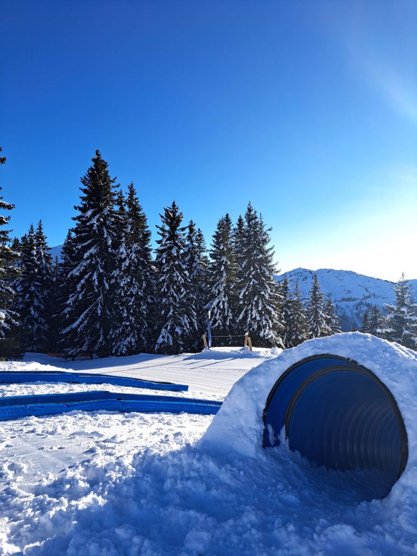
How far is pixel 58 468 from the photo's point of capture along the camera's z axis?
3725mm

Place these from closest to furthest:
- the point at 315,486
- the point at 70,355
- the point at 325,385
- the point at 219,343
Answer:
1. the point at 315,486
2. the point at 325,385
3. the point at 70,355
4. the point at 219,343

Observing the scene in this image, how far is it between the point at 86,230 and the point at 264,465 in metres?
22.6

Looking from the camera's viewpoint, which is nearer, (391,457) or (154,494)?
(154,494)

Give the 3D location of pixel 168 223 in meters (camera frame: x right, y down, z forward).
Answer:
(-3.52, -4.82, 26.19)

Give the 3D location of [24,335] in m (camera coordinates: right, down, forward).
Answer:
(-17.12, 5.39, 27.64)

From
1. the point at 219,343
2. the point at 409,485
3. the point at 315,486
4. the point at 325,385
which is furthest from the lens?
the point at 219,343

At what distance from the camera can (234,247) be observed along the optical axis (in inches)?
1351

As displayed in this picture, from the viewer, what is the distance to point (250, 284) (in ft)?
89.5

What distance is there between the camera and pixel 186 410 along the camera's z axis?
7.18 m

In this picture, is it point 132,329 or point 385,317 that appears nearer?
point 132,329

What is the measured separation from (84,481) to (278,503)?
213 cm

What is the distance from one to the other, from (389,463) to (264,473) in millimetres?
3030

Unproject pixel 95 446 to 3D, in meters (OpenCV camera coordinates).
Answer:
(-1.66, 2.49, 4.38)

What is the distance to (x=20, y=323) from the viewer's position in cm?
2709

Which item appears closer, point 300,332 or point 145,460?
point 145,460

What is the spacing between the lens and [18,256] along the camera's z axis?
15.9m

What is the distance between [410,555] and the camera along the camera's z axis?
2.34 metres

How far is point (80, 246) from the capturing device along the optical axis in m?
22.1

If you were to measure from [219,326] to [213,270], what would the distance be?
5584mm

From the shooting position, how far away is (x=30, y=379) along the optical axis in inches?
367

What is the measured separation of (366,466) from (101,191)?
76.9ft

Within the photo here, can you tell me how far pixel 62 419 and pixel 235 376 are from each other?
26.0 feet
